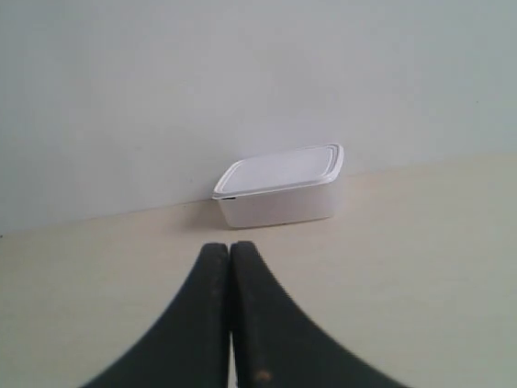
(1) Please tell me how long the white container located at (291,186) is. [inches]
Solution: 7.2 in
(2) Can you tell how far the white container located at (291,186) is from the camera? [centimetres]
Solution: 61.1 cm
